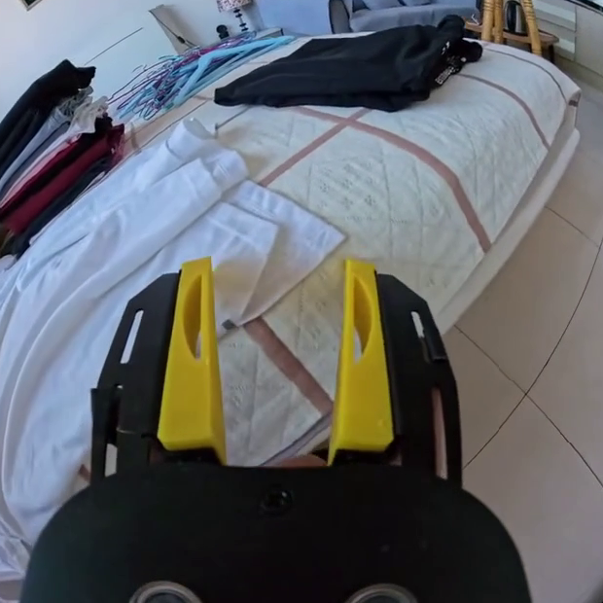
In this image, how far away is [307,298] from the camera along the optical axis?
6.95 inches

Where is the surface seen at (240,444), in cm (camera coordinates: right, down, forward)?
(-4.2, 10.3, 17.7)

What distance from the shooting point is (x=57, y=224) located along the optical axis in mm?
372

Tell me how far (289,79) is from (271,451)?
39.7 cm

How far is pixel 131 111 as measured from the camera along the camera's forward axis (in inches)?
23.93

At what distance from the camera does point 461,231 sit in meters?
0.196

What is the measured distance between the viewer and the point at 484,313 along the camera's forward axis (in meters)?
0.705

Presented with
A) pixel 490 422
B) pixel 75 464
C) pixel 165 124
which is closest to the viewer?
pixel 75 464

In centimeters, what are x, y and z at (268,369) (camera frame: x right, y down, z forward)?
(-2.1, 4.4, 17.4)

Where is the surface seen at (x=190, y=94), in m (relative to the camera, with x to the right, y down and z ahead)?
(-0.278, -0.531, 0.546)

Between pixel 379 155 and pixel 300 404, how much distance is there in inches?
8.13

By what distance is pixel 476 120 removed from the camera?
20.0 centimetres

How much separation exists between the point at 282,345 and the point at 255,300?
35mm

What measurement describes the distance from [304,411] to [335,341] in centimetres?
5.6

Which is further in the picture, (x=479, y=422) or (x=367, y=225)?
(x=479, y=422)

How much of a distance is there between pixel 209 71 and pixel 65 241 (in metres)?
0.661

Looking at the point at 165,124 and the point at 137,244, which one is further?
the point at 165,124

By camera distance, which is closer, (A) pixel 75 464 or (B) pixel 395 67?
(A) pixel 75 464

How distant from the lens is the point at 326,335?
17.9 cm

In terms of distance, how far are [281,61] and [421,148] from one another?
0.279 meters

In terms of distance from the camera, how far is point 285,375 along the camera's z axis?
0.178 metres

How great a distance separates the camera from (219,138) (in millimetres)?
305

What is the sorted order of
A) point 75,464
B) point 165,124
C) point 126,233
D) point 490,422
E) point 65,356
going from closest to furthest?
point 75,464, point 65,356, point 126,233, point 165,124, point 490,422
